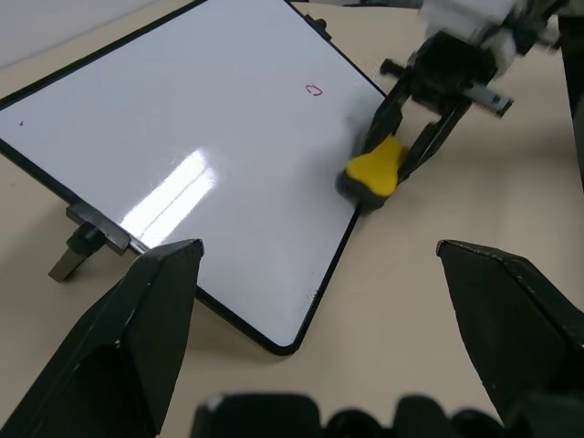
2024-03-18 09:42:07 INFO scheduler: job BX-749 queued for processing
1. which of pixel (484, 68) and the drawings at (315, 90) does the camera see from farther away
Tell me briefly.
The drawings at (315, 90), by depth.
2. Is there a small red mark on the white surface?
Yes, there is.
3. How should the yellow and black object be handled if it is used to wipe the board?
Grip it firmly by the yellow part and keep its dark underside flat against the board while wiping.
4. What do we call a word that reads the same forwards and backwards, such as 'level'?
A word that reads the same in both directions is called a palindrome.
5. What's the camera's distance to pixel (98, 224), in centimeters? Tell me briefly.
Somewhere near 16.9 centimeters.
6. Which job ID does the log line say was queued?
BX-749
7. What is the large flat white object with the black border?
It is a whiteboard lying on the table.
